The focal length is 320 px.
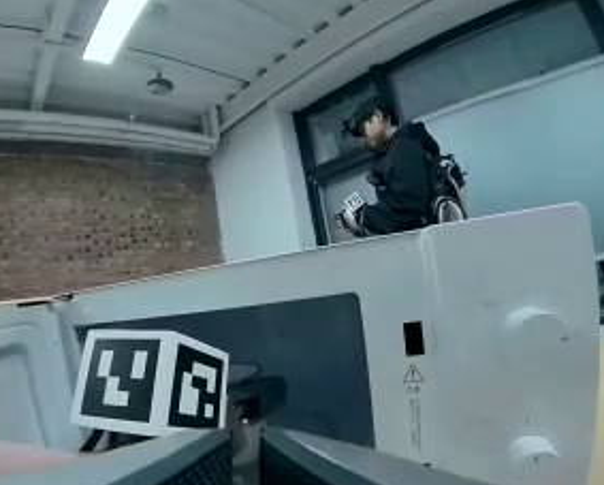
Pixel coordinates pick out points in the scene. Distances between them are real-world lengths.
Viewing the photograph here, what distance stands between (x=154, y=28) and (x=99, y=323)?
2.503 meters

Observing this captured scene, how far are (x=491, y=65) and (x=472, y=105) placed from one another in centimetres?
33.1

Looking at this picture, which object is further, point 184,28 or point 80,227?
point 80,227

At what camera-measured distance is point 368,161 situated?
2.744m

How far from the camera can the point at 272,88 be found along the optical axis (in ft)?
9.383

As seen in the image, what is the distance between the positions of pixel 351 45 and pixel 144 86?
1795mm

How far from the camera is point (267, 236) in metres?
3.072

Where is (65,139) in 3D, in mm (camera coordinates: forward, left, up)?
(2352, 2032, 958)

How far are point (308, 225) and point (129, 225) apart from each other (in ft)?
5.593

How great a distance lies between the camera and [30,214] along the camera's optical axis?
215.0 centimetres

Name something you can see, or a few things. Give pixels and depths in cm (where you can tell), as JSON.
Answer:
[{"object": "person", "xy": [402, 176]}, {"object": "microwave", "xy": [485, 338], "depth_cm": 17.0}]

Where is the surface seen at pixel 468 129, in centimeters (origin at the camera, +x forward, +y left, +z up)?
(221.5, -119.8, 81.8)

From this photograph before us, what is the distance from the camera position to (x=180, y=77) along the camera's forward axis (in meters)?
2.640

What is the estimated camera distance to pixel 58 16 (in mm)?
1372

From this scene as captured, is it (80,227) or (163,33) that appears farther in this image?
(80,227)

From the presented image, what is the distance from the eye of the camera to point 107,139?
2609 mm

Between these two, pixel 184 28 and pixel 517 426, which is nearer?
pixel 517 426

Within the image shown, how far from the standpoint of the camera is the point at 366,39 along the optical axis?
2.313 meters
